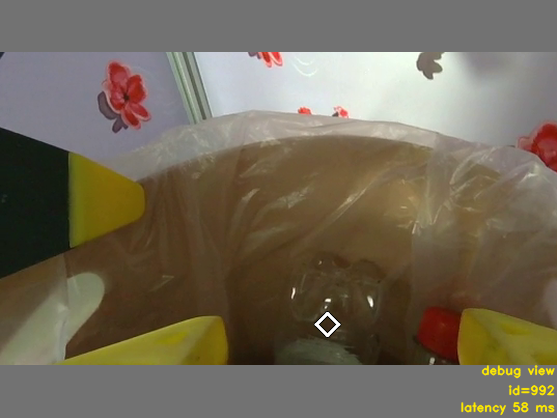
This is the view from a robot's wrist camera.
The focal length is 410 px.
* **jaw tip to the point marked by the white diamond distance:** 6.0 inches
